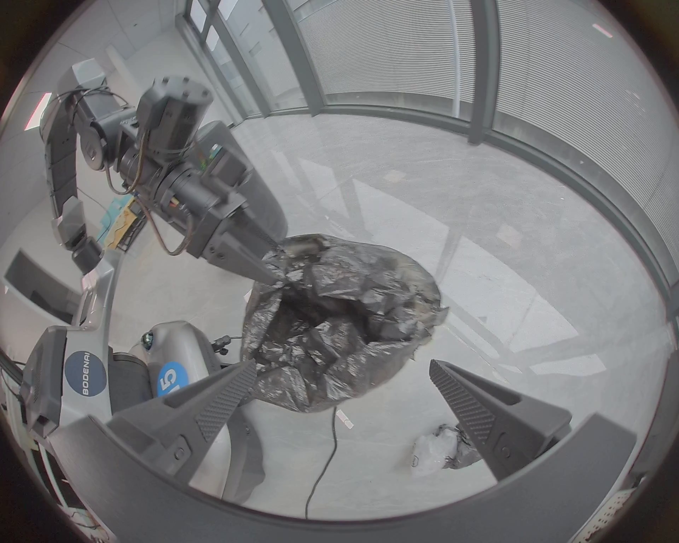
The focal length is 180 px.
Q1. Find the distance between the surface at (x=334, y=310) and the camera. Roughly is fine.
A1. 21 centimetres

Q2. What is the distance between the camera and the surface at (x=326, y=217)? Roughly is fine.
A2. 68 centimetres

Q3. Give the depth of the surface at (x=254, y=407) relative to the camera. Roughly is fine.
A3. 42 centimetres

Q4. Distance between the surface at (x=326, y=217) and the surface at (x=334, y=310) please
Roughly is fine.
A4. 53 centimetres

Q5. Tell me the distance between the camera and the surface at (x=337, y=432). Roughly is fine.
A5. 34 centimetres

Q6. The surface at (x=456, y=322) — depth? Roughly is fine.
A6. 39 centimetres

